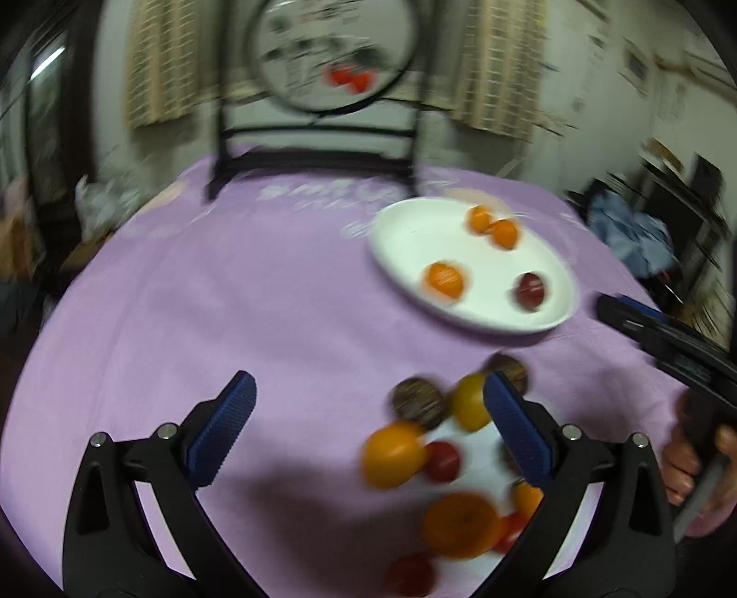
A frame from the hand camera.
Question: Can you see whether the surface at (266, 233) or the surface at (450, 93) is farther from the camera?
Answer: the surface at (450, 93)

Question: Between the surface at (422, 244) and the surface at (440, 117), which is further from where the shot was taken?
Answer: the surface at (440, 117)

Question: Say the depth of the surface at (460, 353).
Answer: 22.2 cm

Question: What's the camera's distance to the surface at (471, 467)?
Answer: 15.2 cm

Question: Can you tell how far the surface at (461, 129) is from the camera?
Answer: 93.1 cm

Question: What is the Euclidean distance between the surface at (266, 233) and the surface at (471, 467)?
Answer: 31.0 cm

